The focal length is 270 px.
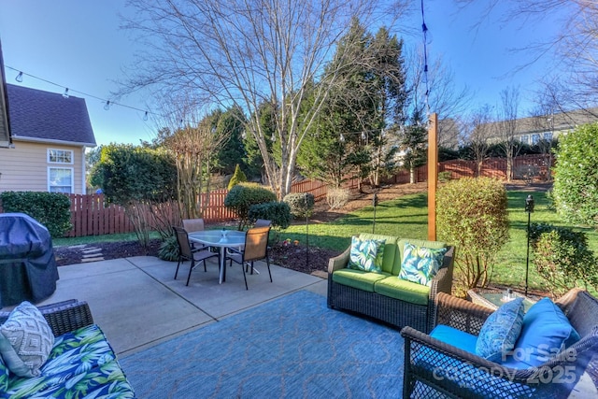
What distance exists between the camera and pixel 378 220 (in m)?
9.41

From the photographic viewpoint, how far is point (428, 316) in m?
2.67

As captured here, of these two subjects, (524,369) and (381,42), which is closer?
(524,369)

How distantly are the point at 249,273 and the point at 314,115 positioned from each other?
22.2 feet

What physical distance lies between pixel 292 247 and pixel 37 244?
437cm

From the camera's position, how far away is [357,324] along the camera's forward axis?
3.01m

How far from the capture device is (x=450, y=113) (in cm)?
1398

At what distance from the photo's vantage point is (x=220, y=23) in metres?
8.29

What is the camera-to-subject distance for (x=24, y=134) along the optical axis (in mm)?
9109

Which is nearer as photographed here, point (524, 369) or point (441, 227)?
point (524, 369)

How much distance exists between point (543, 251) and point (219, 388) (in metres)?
3.57

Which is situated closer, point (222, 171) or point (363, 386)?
point (363, 386)

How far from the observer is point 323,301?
360cm

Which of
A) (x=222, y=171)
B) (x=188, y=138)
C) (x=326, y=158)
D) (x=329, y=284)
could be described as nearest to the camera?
(x=329, y=284)

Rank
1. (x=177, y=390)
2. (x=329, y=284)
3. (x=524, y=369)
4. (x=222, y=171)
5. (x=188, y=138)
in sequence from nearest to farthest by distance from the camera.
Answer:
(x=524, y=369), (x=177, y=390), (x=329, y=284), (x=188, y=138), (x=222, y=171)

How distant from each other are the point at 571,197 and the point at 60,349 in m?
4.46

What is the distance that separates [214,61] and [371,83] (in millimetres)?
5755

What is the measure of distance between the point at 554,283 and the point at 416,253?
1557 millimetres

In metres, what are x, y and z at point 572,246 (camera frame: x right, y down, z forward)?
(2.86, 0.49, 2.88)

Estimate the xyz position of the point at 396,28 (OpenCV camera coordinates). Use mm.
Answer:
(3051, -5343, 8586)

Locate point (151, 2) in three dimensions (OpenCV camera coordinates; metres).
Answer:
(-4.01, -5.38, 7.49)

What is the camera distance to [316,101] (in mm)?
9820

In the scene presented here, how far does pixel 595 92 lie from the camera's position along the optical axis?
5.81 metres
